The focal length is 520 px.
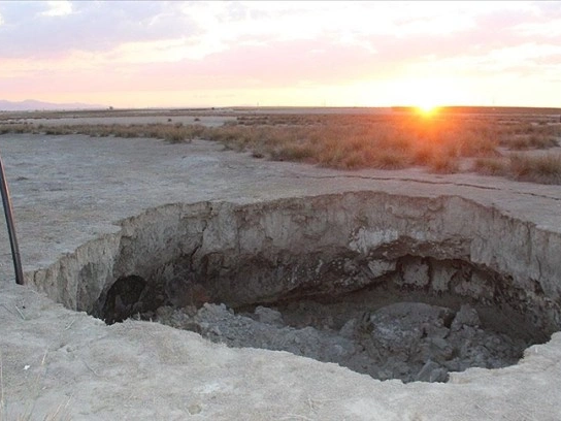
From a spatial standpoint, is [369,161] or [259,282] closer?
[259,282]

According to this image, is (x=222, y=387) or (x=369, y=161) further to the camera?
(x=369, y=161)

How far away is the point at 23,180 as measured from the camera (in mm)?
12677

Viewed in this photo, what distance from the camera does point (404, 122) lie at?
38092 millimetres

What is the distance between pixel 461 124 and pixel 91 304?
97.6 ft

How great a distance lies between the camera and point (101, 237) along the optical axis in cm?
715

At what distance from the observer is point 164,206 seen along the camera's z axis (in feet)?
29.4

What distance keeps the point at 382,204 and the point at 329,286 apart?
5.88ft

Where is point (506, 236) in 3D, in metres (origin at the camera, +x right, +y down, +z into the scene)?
(3.42, 0.40, 7.69)

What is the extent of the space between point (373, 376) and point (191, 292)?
3542 mm

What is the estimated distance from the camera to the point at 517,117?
55962mm

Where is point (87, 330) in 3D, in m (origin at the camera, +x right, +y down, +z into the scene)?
(-1.59, 0.99, 4.42)

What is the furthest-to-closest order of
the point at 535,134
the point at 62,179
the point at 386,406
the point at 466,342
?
1. the point at 535,134
2. the point at 62,179
3. the point at 466,342
4. the point at 386,406

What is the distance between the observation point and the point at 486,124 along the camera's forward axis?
3201cm

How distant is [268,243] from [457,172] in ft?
17.3

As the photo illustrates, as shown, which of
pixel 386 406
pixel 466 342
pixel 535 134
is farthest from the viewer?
pixel 535 134

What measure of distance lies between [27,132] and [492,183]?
98.8 ft

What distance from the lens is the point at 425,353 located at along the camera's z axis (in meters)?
7.61

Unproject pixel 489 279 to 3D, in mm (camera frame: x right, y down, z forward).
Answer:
(3410, 1121, 8328)

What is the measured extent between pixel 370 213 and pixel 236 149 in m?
9.84

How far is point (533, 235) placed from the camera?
7.13 m

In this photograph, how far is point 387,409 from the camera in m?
3.16

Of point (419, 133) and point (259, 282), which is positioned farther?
point (419, 133)
